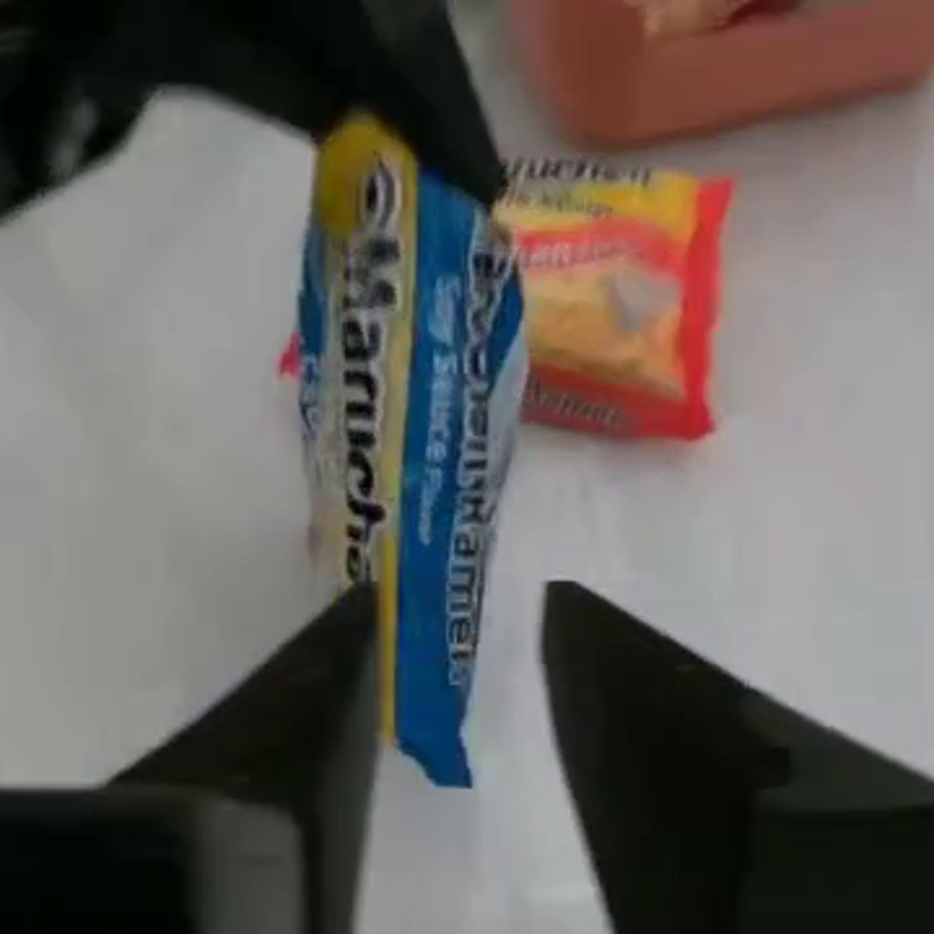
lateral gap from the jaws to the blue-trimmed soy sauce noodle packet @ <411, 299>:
0.4 cm left.
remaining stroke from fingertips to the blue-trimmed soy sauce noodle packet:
6.4 cm.
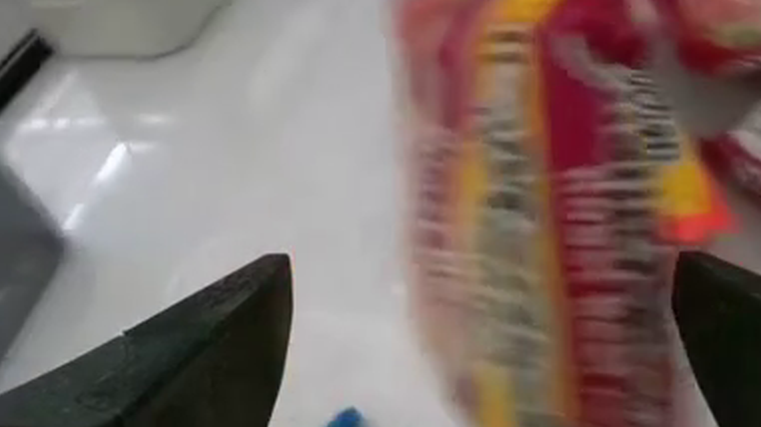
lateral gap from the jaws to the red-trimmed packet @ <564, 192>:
1.2 cm right.
